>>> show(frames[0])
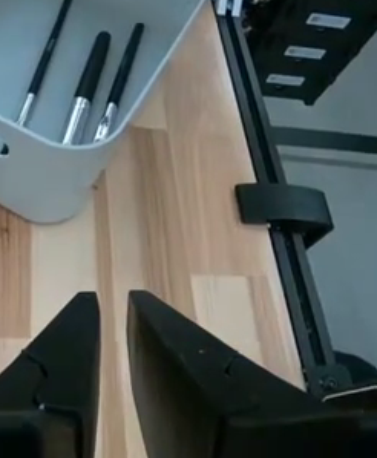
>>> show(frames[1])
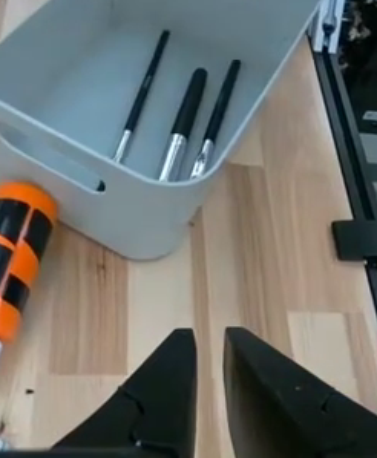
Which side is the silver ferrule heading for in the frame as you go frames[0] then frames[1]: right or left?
right
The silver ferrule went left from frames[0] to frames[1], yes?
no
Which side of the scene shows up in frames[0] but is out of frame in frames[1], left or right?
right
